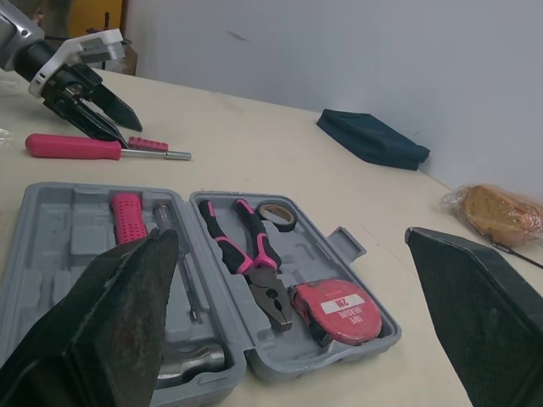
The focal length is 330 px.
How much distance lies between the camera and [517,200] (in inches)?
20.48

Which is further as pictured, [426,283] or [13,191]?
[13,191]

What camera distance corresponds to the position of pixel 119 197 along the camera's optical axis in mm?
281

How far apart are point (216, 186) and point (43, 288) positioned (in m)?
0.223

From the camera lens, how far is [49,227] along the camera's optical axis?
242 mm

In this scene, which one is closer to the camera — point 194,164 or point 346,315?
point 346,315

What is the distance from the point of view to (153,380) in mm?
73

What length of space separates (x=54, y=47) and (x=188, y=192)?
22.7cm

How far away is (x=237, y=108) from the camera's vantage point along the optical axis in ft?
2.384

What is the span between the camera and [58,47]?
371 mm

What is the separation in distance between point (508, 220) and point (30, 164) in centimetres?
62.1

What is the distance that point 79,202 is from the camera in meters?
0.274

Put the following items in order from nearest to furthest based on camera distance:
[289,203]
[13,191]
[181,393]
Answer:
[181,393] < [13,191] < [289,203]

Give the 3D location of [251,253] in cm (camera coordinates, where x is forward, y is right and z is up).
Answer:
(29.0, -1.9, -4.2)

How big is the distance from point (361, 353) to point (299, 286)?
0.063m

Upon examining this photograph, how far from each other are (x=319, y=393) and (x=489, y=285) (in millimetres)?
175

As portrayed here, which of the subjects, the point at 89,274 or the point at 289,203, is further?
the point at 289,203

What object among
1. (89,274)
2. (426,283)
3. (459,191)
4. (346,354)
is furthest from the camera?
(459,191)

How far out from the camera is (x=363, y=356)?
9.02 inches

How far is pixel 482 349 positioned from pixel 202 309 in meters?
0.177

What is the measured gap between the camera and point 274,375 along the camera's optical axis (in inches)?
7.57

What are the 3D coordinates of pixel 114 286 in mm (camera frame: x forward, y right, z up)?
(62, -30, -15)

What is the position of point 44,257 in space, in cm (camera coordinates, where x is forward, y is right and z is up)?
(21.7, -15.0, -3.5)
